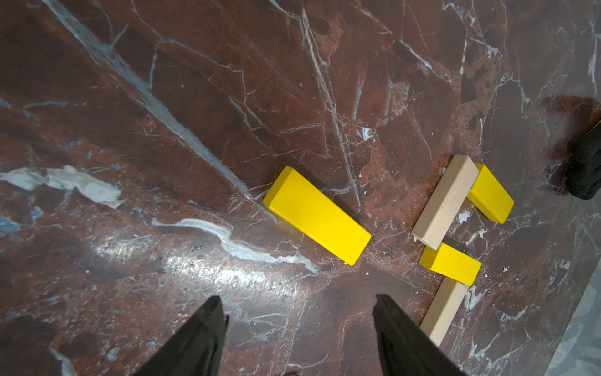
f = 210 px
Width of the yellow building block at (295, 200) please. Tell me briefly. Side to side, the width of the yellow building block at (295, 200) is about 2.9 cm.
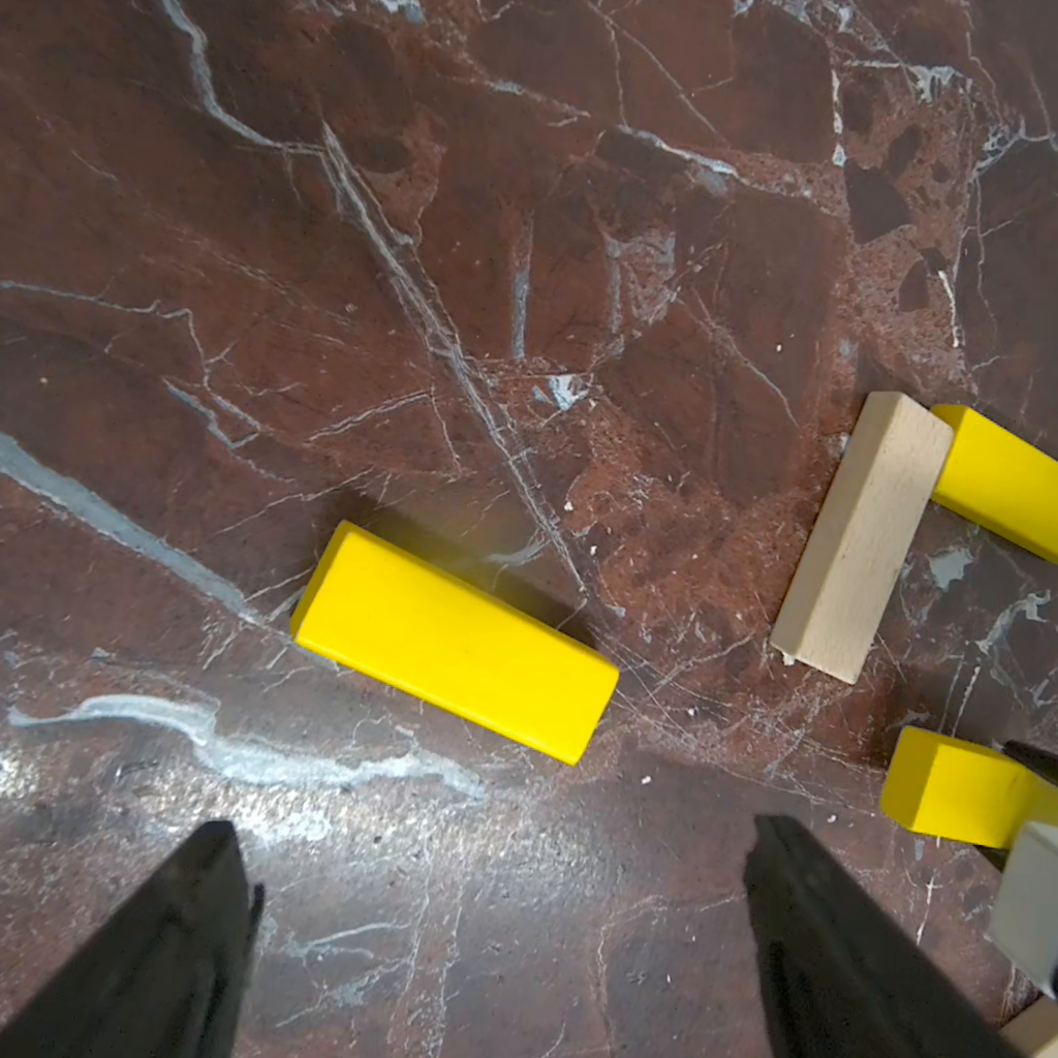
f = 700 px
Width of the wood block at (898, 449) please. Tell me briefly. Side to side, the width of the wood block at (898, 449) is about 3.2 cm.
